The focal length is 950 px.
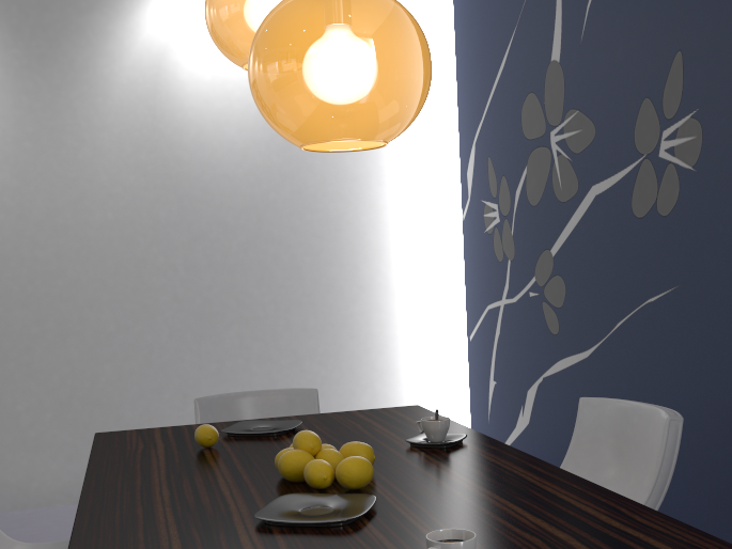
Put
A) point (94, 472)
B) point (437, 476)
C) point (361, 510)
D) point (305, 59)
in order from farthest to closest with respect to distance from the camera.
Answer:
point (94, 472), point (437, 476), point (361, 510), point (305, 59)

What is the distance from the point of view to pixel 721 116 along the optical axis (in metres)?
3.18

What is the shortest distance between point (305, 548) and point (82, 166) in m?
4.20

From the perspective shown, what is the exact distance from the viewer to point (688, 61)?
11.0ft

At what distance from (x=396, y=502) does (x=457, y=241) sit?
4093mm

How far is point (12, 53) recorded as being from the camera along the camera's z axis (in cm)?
538

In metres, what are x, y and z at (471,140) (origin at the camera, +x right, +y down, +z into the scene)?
(0.61, -0.77, 5.48)

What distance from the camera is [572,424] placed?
4358mm

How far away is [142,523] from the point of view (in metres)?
1.94

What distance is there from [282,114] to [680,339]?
2.20 m

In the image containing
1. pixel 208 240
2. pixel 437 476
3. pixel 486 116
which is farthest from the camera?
pixel 208 240

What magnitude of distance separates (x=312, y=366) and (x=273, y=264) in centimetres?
67

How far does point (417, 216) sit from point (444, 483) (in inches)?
153

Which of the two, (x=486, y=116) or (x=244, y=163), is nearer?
(x=486, y=116)

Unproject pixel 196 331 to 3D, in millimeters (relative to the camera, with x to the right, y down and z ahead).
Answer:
(-1006, 340, 5616)

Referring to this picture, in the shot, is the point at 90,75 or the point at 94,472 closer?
the point at 94,472

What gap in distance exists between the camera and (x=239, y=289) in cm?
568

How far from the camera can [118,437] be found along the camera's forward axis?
9.93 ft

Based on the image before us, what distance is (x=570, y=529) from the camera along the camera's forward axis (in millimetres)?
1742

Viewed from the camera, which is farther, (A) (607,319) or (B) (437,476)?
(A) (607,319)

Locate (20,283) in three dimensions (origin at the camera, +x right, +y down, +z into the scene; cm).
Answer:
(-195, 5, 538)

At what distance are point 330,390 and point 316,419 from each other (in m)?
2.62

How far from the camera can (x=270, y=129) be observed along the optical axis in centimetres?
573
